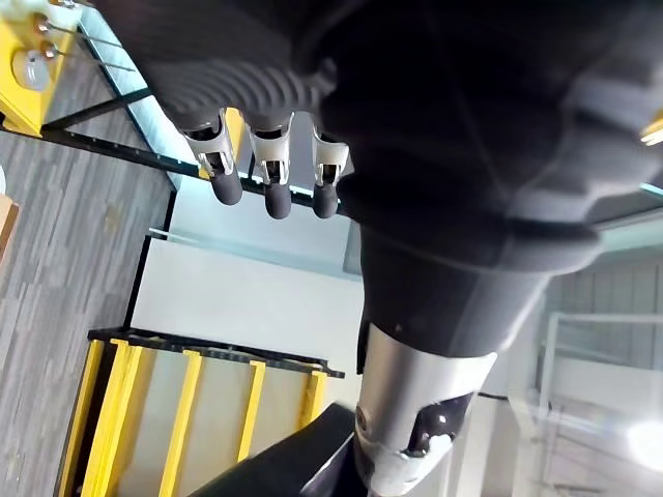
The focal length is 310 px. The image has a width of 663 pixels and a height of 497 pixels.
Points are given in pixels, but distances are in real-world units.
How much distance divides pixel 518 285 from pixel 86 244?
184.7 centimetres

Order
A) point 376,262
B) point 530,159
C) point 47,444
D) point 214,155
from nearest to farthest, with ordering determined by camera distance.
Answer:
1. point 530,159
2. point 376,262
3. point 214,155
4. point 47,444

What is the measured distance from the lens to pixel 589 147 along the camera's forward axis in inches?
2.03

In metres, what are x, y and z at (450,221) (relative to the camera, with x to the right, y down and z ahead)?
(0.022, -0.007, 0.063)

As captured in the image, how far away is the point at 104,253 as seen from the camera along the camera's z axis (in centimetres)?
162.0

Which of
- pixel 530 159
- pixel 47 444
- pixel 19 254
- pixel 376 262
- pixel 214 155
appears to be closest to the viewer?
pixel 530 159

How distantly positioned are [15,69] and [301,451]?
3.412 ft

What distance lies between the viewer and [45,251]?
3.921 ft

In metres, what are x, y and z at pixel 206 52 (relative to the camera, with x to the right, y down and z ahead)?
(-0.028, -0.044, 0.067)

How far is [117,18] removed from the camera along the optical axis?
63 millimetres

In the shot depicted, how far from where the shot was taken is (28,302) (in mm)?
1165

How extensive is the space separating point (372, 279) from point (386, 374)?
0.028 metres

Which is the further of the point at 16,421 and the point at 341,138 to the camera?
the point at 16,421

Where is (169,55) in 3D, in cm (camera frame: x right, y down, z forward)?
(-3.7, -4.4, 6.9)

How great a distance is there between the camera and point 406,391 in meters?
0.086

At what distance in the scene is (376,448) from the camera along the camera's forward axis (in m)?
0.098

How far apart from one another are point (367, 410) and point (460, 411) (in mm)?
28

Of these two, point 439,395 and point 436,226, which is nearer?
point 436,226

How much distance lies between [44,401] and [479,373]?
6.408ft

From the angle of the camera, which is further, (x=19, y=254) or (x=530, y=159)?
(x=19, y=254)

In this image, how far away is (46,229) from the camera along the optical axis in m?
1.178

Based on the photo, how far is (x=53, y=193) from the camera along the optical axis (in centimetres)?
117.6

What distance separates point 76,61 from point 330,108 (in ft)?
5.145
